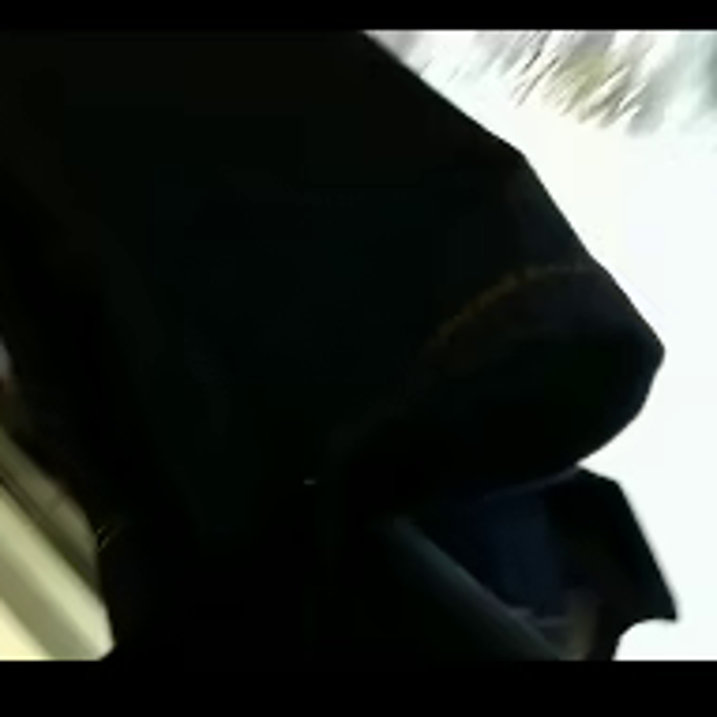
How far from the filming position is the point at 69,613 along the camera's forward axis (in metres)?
0.500

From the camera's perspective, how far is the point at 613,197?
34.3 cm

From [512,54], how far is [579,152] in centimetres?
5.1

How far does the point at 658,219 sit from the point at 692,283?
0.027m

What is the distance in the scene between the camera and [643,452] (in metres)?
0.343

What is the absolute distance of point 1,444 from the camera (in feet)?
1.715

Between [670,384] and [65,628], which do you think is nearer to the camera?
[670,384]

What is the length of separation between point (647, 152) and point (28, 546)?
1.331ft

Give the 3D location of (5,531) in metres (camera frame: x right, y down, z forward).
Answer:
(-0.220, 0.108, 0.521)

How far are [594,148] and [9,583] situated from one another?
418 millimetres

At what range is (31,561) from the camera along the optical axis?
51.1 cm

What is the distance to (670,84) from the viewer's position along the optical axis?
1.097 feet

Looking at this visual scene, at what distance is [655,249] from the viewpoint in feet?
1.107

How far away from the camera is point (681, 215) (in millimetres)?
333

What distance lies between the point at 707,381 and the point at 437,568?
0.781ft

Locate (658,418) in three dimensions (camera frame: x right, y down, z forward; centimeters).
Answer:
(11.6, 2.3, 34.0)

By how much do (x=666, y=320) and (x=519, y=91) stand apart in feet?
0.361

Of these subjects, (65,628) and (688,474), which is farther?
(65,628)

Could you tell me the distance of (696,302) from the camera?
33.2 centimetres

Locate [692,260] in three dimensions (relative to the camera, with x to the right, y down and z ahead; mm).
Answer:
(124, -36, 332)
